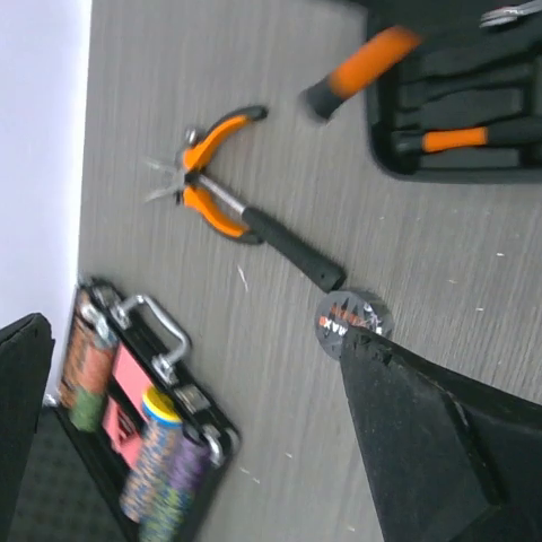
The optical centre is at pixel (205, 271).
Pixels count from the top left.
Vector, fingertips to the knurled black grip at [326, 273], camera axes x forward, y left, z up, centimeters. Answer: (20.8, -9.2, 1.7)
